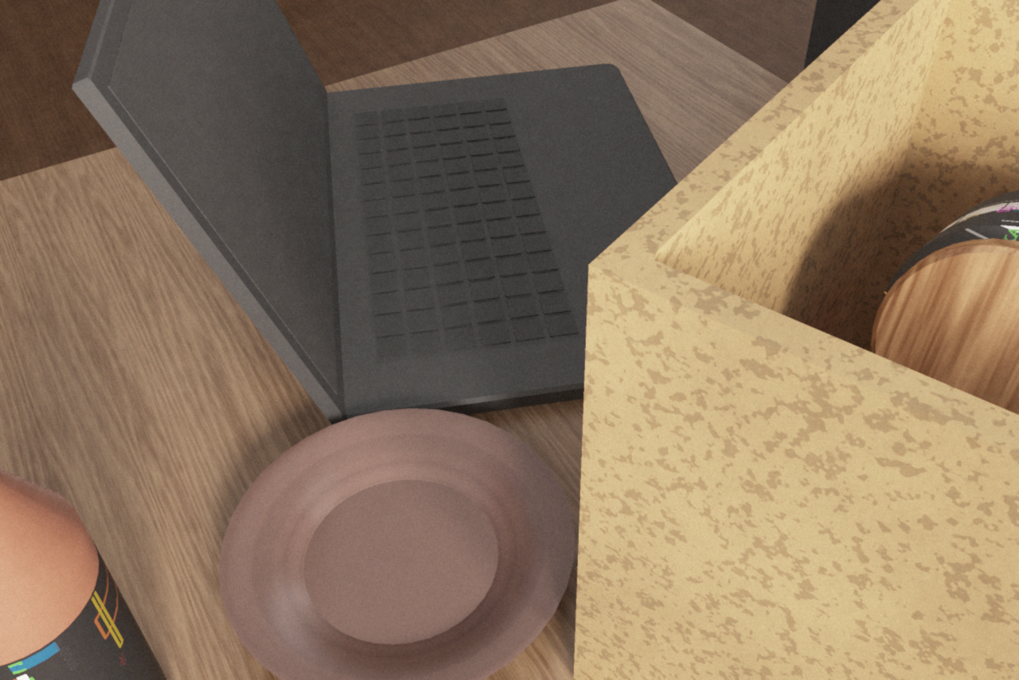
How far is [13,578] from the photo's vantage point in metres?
0.295

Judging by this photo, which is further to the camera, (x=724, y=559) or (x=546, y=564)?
(x=546, y=564)

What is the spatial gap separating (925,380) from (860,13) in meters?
0.871

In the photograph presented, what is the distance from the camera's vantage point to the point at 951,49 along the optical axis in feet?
1.366

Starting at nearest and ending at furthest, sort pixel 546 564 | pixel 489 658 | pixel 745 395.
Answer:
pixel 745 395 < pixel 489 658 < pixel 546 564

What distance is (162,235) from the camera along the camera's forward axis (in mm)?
641

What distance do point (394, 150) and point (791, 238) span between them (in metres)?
0.387

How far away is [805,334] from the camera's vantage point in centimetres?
23.6

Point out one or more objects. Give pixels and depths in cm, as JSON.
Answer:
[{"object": "laptop", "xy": [379, 202], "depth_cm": 63.9}]

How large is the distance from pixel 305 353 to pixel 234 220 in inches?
2.87

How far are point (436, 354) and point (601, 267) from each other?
0.939 ft

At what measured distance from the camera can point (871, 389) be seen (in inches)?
8.77

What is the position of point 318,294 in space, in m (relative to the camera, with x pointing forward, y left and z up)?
(0.534, 0.104, 0.025)

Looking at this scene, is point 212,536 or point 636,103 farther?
point 636,103

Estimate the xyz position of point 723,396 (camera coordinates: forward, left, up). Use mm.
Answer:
(255, -55, -15)

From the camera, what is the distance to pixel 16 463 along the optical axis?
50.2 centimetres

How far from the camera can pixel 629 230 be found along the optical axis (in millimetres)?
269

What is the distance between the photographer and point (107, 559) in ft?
1.502
